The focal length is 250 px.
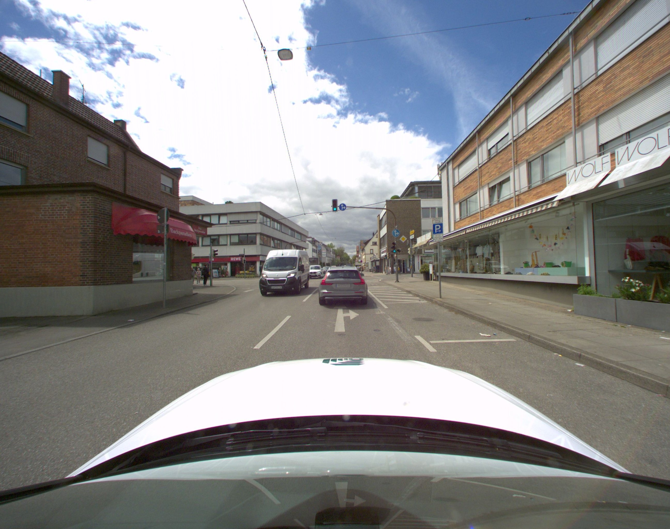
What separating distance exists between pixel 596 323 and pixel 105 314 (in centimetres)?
1357

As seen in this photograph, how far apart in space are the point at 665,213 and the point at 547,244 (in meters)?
2.92

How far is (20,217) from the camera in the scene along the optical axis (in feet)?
27.1

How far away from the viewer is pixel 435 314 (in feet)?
24.8

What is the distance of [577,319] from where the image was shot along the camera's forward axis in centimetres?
576

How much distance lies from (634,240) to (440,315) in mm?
5194

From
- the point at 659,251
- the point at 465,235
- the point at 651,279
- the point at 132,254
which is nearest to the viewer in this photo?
the point at 651,279

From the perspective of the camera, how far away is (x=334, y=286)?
855 centimetres

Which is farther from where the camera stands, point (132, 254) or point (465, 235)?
point (465, 235)

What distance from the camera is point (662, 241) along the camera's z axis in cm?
650

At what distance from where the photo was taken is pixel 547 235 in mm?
9278

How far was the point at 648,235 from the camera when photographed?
6513 millimetres

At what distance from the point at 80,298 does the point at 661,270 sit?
51.9 feet

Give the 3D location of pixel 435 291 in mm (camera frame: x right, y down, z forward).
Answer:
(4661, 1370, 12255)

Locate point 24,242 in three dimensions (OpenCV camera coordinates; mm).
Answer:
(-10399, -664, 8260)

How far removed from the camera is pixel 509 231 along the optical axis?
35.3ft

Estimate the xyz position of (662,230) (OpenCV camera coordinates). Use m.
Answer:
(8.40, -0.83, 6.53)

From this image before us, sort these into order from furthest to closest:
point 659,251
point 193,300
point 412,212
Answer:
1. point 412,212
2. point 193,300
3. point 659,251

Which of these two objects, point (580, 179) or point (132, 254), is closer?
point (580, 179)

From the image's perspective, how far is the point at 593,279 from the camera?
655 centimetres

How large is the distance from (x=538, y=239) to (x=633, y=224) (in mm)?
3118

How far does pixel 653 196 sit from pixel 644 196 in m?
0.14
